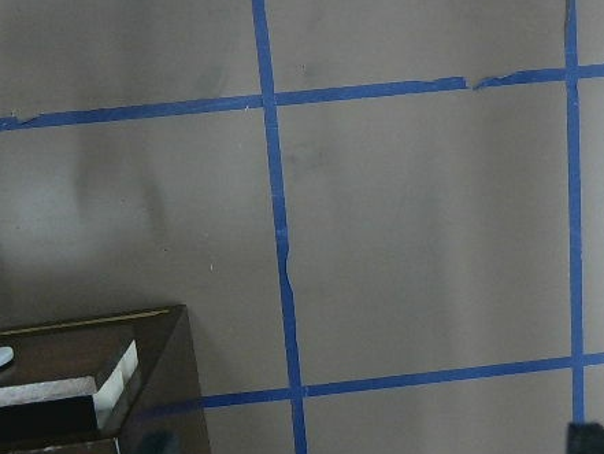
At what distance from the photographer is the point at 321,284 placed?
0.51 m

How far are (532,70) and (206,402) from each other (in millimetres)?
370

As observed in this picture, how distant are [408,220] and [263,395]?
0.19m

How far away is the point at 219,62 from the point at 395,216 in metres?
0.18

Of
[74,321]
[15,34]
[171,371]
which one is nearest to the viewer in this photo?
[171,371]

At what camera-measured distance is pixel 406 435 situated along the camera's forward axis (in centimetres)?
53.7

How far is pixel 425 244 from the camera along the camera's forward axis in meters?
0.51

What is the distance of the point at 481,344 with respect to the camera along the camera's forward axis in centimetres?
52.5

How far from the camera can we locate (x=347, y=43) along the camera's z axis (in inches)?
18.78

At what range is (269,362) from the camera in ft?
1.71

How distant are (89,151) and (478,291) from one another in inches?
12.82

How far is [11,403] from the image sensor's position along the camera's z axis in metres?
0.32

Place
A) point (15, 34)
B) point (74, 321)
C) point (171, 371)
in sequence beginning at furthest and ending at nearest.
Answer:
point (74, 321) > point (15, 34) > point (171, 371)

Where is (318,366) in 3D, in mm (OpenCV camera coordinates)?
(14, 114, 523)

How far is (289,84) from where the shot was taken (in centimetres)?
48.1

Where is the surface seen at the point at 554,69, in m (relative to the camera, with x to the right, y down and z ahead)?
(0.196, -0.122, 0.485)

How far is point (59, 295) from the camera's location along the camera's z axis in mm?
506

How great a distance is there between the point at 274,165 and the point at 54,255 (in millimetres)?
185

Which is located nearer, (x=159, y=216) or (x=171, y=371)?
(x=171, y=371)

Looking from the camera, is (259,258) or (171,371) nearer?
(171,371)

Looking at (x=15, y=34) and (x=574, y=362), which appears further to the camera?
(x=574, y=362)

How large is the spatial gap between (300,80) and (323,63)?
0.071 ft

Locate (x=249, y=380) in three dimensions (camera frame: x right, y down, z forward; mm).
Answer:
(-42, 125, 524)
